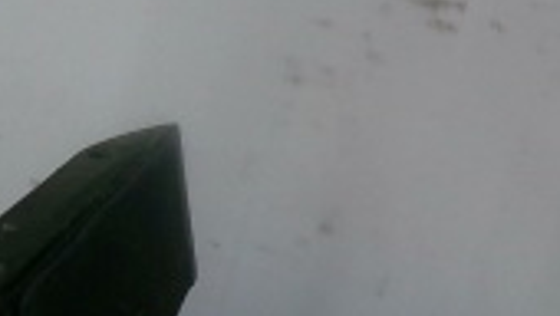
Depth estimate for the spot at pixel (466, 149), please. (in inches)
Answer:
13.7 in
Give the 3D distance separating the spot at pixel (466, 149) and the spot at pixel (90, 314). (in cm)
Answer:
29.2 cm
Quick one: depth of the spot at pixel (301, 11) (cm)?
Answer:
36.3 cm
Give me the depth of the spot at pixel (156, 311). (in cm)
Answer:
9.5 cm
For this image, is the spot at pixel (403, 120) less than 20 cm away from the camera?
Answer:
no
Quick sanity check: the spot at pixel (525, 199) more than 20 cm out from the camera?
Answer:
yes
